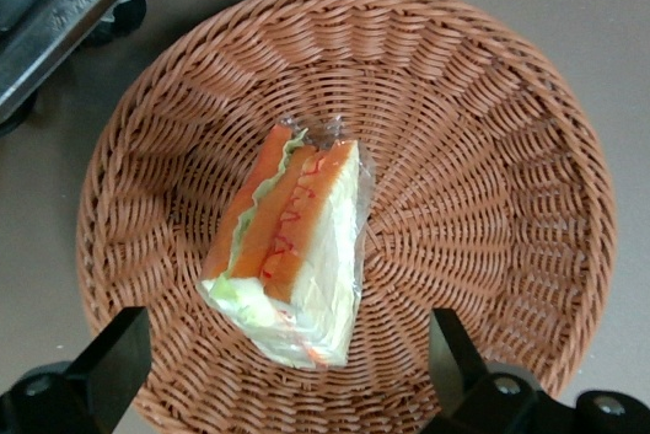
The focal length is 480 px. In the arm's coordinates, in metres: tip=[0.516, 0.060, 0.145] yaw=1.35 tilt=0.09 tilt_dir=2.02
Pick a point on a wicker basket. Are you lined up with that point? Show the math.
Wicker basket: pixel (510, 171)
Spot straight below the gripper: (293, 303)
Offset right in the picture ≈ 0.135 m
Offset up in the picture ≈ 0.031 m
Picture right, in the arm's axes = (cos(yaw), sin(yaw)) = (cos(1.35), sin(1.35)) = (0.219, 0.976)
Picture up, in the arm's axes = (-sin(yaw), cos(yaw)) = (-0.976, 0.219)
Move = offset right × picture right + offset up × picture up = 0.135 × (0.219, 0.976) + 0.031 × (-0.976, 0.219) = (-0.001, 0.139) m
Goal = tip + move = (0.516, 0.060) + (-0.001, 0.139) = (0.515, 0.199) m
Distance to move = √((-0.001)² + 0.139²) = 0.139 m
Lined up (within 0.02 m)? 0.139 ≥ 0.02, so no
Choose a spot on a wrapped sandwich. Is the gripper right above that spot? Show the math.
Wrapped sandwich: pixel (295, 245)
Spot straight below the gripper: (293, 303)
Offset right in the picture ≈ 0.000 m
Offset up in the picture ≈ 0.016 m
Picture right, in the arm's axes = (cos(yaw), sin(yaw)) = (cos(1.35), sin(1.35)) = (0.219, 0.976)
Picture up, in the arm's axes = (-sin(yaw), cos(yaw)) = (-0.976, 0.219)
Move = offset right × picture right + offset up × picture up = 0.000 × (0.219, 0.976) + 0.016 × (-0.976, 0.219) = (-0.016, 0.004) m
Goal = tip + move = (0.516, 0.060) + (-0.016, 0.004) = (0.500, 0.064) m
Distance to move = √((-0.016)² + 0.004²) = 0.016 m
Lined up (within 0.02 m)? 0.016 < 0.02, so yes
